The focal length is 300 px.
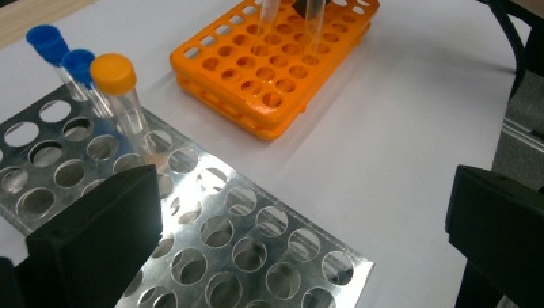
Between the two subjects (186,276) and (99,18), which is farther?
(99,18)

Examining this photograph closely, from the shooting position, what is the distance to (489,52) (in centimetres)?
40.7

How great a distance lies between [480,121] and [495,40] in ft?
0.565

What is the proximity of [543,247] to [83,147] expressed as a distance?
221 millimetres

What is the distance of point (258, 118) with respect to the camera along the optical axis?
0.835ft

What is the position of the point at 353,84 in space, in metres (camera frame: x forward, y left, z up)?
(0.347, -0.096, 0.082)

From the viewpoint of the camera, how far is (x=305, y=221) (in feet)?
0.595

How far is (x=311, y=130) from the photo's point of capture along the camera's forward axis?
307mm

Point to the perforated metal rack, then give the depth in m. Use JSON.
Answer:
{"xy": [261, 242], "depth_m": 0.171}

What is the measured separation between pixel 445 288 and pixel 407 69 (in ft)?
0.840

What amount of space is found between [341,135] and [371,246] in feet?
0.378

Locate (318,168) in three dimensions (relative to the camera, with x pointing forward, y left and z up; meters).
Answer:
(0.285, -0.045, -0.014)

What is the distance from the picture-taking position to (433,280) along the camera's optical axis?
24.3cm

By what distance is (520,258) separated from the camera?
65 mm

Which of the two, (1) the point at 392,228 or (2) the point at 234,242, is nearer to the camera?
(2) the point at 234,242

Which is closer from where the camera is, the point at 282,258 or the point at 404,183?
the point at 282,258

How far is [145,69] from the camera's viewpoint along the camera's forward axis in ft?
1.065

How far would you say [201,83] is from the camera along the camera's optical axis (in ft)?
0.879
